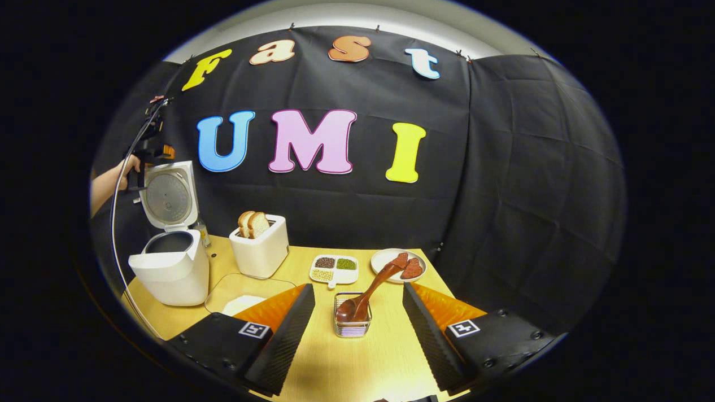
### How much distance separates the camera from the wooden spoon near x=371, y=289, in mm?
Close to 336 millimetres.

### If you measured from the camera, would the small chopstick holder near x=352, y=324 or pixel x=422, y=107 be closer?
I'd say the small chopstick holder near x=352, y=324.

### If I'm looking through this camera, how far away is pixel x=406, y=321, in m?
0.347 metres, roughly.

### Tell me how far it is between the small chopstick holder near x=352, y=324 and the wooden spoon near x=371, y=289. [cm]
Straight line: 9.7 centimetres.

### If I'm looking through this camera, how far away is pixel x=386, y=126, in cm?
Around 74.0 centimetres.

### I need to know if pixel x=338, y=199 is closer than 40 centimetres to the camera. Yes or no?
no

